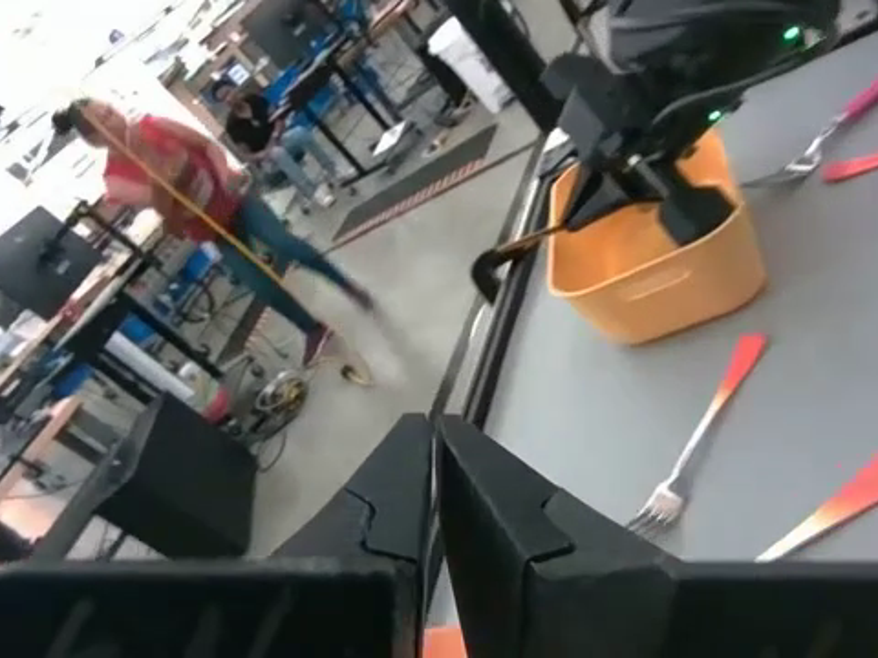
Side of the gripper the fork at x=659, y=512 is on (as seen in the image): right
Toward the bin at x=648, y=286, the fork at x=659, y=512 must move in the image in this vertical direction: up.
In order to be centred horizontally, the bin at x=648, y=286 would have to be shifted to the left.
